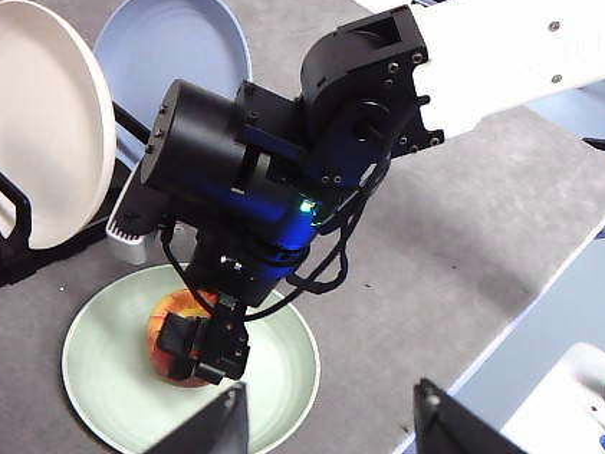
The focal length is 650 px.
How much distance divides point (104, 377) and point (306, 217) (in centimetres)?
23.8

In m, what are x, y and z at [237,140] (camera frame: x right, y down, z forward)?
(-0.035, -0.047, 0.358)

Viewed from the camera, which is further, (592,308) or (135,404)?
(592,308)

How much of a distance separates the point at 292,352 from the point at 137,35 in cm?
35.5

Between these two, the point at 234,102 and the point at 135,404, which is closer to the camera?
the point at 234,102

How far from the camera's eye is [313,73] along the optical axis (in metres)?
0.345

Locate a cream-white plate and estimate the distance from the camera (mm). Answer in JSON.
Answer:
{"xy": [13, 112], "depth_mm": 597}

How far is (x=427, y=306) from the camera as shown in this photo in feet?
2.126

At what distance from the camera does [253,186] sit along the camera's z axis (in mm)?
369

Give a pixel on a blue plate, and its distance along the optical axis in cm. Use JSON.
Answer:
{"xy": [171, 48], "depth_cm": 66.7}

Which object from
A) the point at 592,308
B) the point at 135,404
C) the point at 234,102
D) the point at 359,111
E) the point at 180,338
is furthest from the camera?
the point at 592,308

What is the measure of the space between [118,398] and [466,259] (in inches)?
15.65

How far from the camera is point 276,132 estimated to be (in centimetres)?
35.9

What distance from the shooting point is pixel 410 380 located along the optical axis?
0.576 metres

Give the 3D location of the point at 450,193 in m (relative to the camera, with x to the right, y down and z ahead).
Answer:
(0.181, -0.041, 0.795)

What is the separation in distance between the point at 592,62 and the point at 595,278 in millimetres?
1914

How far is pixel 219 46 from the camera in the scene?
64.5cm

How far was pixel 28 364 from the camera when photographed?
0.521 metres

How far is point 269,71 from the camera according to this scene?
0.927 meters
